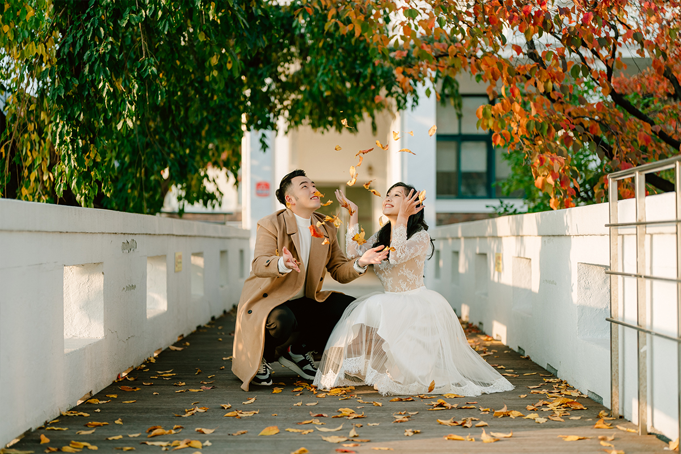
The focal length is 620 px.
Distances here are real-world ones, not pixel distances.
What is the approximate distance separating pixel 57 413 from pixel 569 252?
12.5 feet

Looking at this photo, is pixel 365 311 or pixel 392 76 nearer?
pixel 365 311

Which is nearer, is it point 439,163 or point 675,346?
point 675,346

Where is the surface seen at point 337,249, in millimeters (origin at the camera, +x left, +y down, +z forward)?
(22, 194, 5195)

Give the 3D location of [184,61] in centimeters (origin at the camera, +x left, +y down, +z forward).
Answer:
(158, -169, 625)

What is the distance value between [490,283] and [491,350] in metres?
1.34

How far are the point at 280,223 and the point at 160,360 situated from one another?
2.01m

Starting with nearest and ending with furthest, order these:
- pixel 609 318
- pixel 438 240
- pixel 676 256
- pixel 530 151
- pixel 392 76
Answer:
pixel 676 256, pixel 609 318, pixel 530 151, pixel 392 76, pixel 438 240

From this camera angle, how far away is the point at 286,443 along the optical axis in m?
3.37

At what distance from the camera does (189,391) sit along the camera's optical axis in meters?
4.64

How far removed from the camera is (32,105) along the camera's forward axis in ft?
18.8

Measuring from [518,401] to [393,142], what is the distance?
12083mm

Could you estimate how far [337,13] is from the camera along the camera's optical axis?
7672mm

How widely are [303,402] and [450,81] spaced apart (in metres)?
6.77

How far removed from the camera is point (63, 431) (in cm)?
357

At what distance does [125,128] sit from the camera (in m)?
5.23

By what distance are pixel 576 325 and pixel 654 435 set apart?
1.22m

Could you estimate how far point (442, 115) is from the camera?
53.2ft

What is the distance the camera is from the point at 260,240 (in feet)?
15.9

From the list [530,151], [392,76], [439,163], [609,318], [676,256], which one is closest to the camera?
[676,256]

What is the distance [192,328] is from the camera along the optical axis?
25.8 feet

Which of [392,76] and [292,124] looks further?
[292,124]

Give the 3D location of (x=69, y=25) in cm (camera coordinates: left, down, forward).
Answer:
(239, -178, 543)
